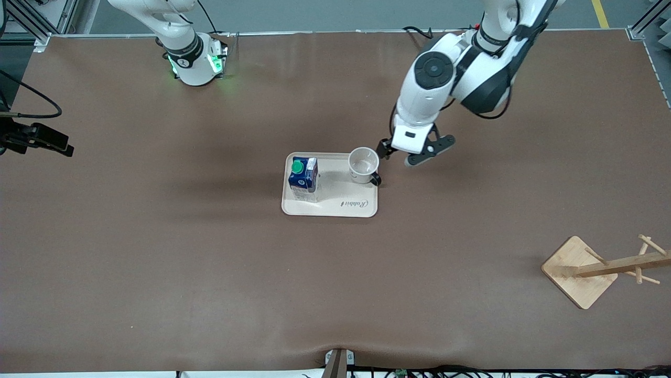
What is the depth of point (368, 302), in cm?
100.8
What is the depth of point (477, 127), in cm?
120.1
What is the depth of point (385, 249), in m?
1.059
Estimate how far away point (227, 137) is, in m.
1.208
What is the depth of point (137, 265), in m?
1.057
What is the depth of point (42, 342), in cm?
98.7
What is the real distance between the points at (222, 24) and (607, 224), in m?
2.454
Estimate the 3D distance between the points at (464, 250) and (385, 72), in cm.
69.4
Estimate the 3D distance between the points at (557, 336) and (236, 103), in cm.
125.0
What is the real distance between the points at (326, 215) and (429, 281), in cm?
36.7
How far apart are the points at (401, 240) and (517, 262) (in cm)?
35.0
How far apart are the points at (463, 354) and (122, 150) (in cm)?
126.1
